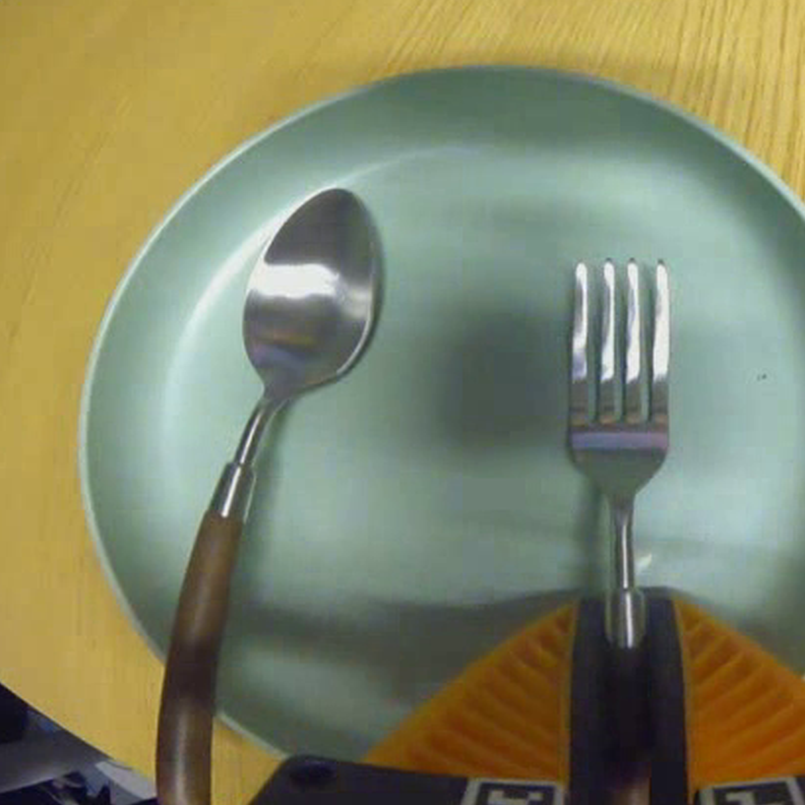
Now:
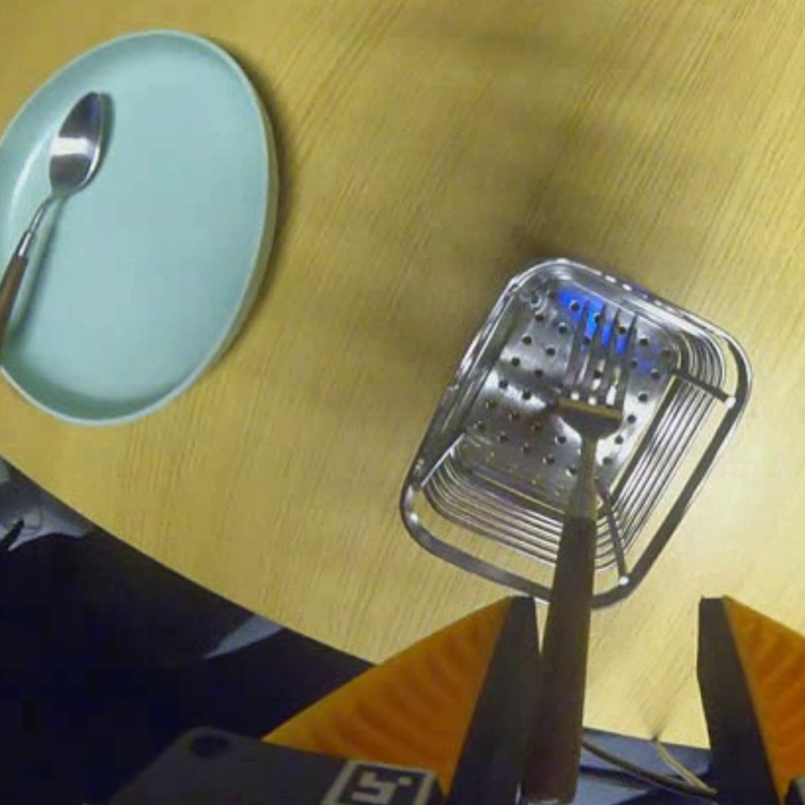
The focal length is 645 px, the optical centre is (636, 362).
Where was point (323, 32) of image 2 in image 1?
[734, 79]
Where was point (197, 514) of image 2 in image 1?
out of view
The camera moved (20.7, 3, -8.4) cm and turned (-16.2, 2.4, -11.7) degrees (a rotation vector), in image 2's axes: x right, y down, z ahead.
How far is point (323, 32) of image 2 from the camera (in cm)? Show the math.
Match in image 1: (734, 79)
Lens distortion: too large to triangulate
Depth by eye ≈ 25.0 cm
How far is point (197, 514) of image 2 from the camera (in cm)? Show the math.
Match in image 1: out of view, so can't triangulate
Depth by eye ≈ 26.2 cm
